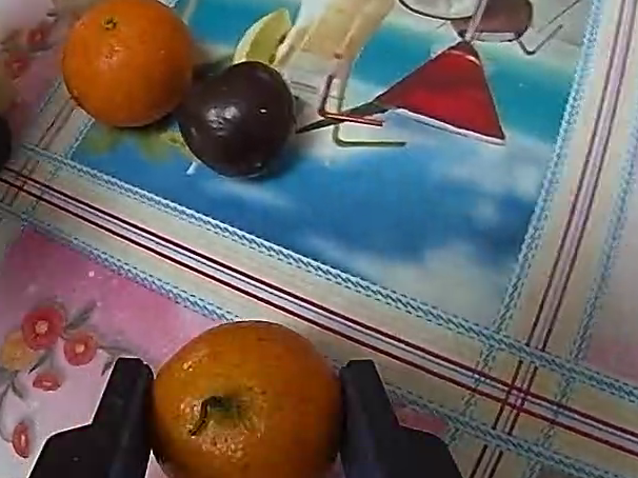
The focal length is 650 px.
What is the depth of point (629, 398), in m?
0.119
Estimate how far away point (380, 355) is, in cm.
13.8
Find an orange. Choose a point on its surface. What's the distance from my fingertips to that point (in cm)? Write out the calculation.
Where the fingertips would meet: at (246, 389), depth ~ 12.9 cm
Orange: at (244, 433), depth ~ 9.8 cm
Forward = object depth - fingertip depth = 9.8 - 12.9 = -3.1 cm
Right of the fingertips ~ -0.1 cm
Down from the fingertips ~ -0.1 cm
Straight-line distance = sqrt(forward**2 + right**2 + down**2) = sqrt((-3.1)**2 + (-0.1)**2 + (-0.1)**2) = 3.1 cm
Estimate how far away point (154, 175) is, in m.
0.172
